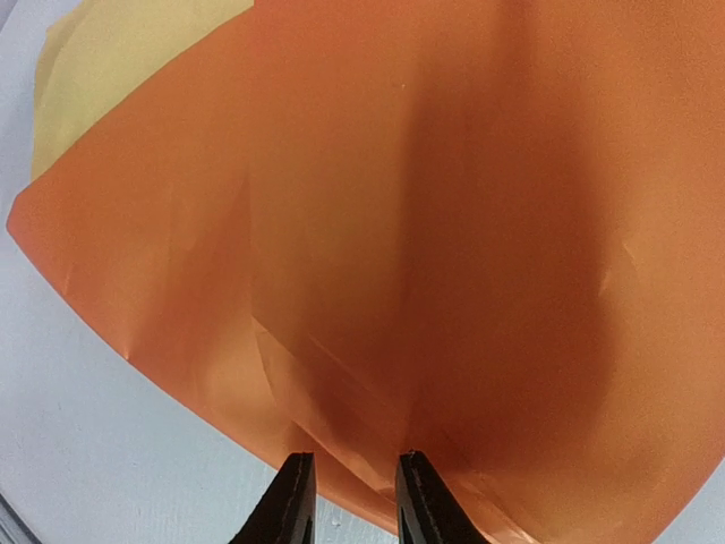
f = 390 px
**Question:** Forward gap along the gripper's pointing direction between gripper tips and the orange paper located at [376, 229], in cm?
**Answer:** Still 5.0 centimetres.

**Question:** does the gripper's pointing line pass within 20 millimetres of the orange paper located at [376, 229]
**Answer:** no

